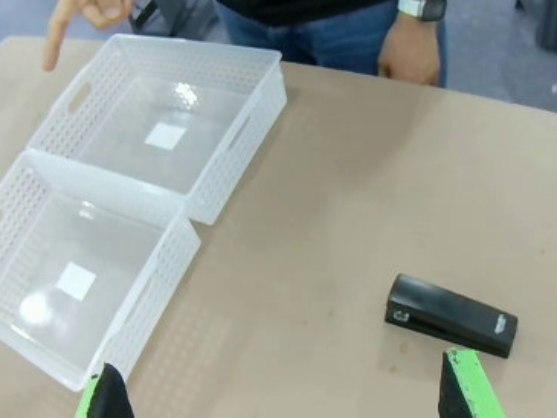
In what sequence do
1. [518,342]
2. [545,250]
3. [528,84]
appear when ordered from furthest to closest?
1. [528,84]
2. [545,250]
3. [518,342]

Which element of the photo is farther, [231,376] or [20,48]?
[20,48]

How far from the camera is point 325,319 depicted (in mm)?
515

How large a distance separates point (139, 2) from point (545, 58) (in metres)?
1.676

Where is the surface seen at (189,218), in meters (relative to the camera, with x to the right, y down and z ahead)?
(-0.091, 0.010, 0.566)

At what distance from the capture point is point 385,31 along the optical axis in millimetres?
786

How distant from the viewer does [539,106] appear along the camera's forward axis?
1652 millimetres

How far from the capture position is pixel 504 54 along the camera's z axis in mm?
1798

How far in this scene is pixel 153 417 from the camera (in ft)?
1.681

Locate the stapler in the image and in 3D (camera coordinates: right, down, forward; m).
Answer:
(452,315), at (0.143, 0.087, 0.437)

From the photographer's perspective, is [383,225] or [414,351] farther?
[383,225]

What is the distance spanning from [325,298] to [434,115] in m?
0.247

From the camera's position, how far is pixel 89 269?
0.630m

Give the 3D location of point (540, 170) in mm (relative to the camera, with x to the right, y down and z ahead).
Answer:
(272, -43, 533)

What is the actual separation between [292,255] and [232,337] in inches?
4.06

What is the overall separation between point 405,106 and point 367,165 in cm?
9.3

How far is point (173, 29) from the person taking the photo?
2110 millimetres

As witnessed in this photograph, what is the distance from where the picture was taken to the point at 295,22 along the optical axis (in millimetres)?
784
